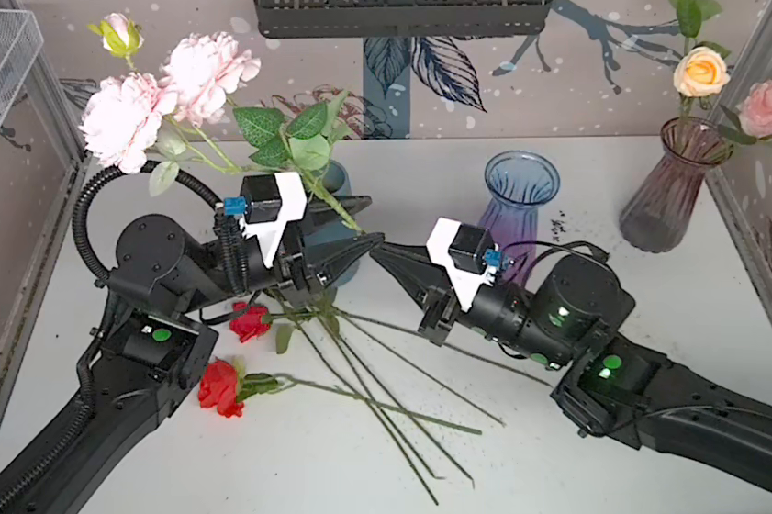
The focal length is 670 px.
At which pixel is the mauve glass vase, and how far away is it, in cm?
(654, 217), 106.2 cm
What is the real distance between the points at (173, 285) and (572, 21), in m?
0.846
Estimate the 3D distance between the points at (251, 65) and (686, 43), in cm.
69.5
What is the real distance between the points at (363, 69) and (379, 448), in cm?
63.7
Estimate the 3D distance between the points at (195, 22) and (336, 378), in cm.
61.6
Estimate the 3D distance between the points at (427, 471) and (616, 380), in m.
0.368
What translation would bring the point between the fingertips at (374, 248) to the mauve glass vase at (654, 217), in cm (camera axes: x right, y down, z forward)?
45.6, -2.0, 40.8
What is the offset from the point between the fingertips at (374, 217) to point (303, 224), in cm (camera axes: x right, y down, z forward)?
-6.9, 0.7, 2.0
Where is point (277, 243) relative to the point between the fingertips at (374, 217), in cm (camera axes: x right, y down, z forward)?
-8.4, 2.0, -6.3
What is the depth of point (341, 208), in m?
0.615
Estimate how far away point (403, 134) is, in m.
1.287
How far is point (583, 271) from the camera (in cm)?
54.9
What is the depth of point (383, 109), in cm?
124.6
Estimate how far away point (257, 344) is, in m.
0.961
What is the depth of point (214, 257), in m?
0.614
